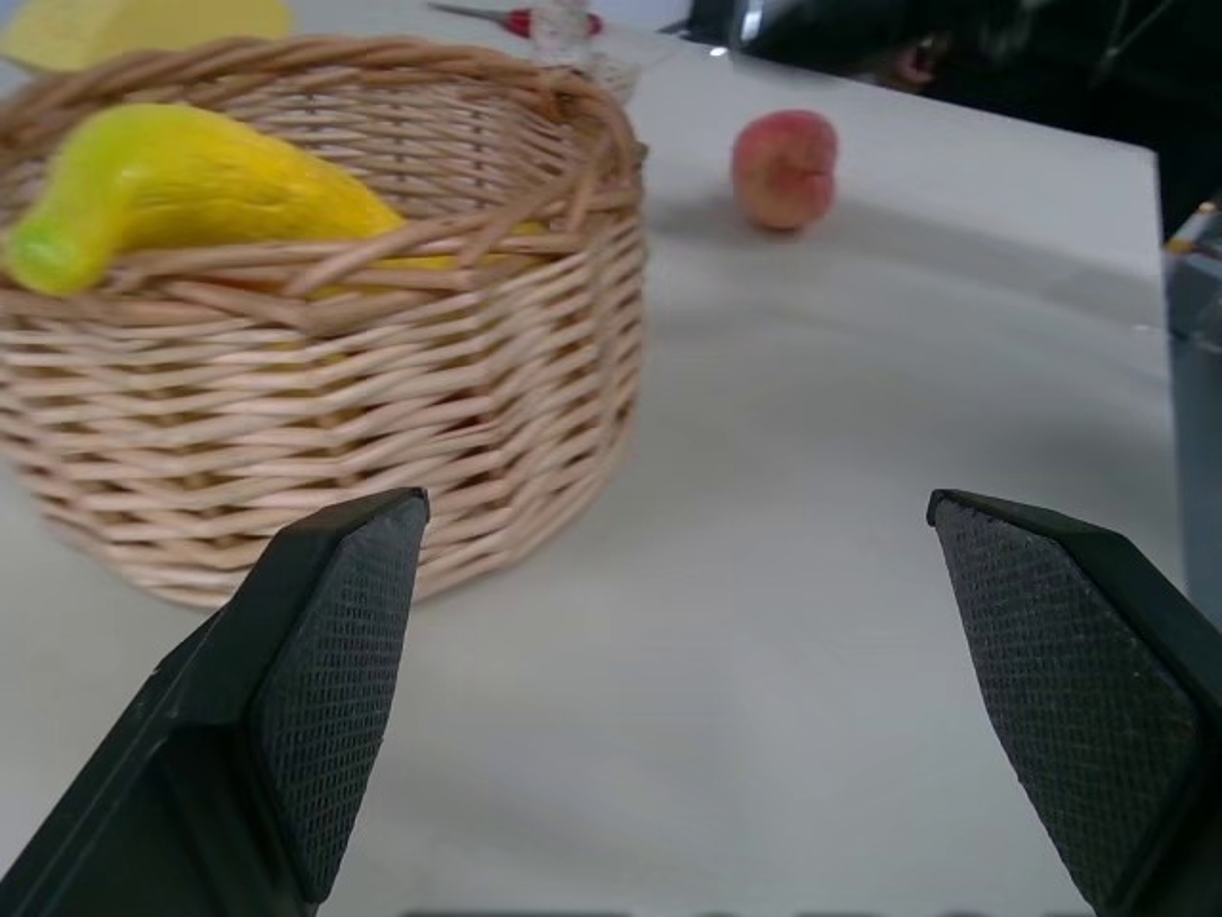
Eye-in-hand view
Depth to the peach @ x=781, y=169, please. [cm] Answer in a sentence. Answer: The z-distance from the camera to the peach @ x=781, y=169 is 38.4cm.
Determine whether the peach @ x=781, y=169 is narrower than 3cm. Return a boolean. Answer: False
